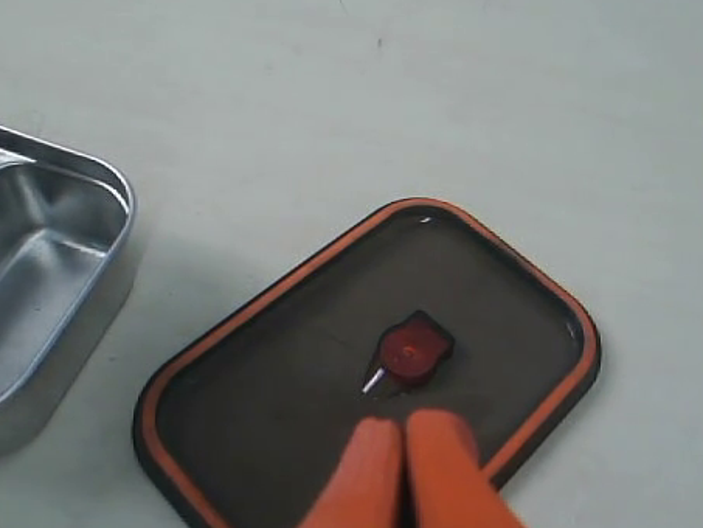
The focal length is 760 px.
> Figure out whether the spot at (x=401, y=199) or the orange valve at pixel (x=415, y=348) is nearer the camera.
1. the spot at (x=401, y=199)
2. the orange valve at pixel (x=415, y=348)
2
> What's nearer the camera in this picture, the lid at pixel (x=278, y=396) or the spot at (x=615, y=132)?
1. the spot at (x=615, y=132)
2. the lid at pixel (x=278, y=396)
2
> Which one is closer to the lens, the spot at (x=256, y=243) or the spot at (x=27, y=416), in this image?
1. the spot at (x=256, y=243)
2. the spot at (x=27, y=416)
2
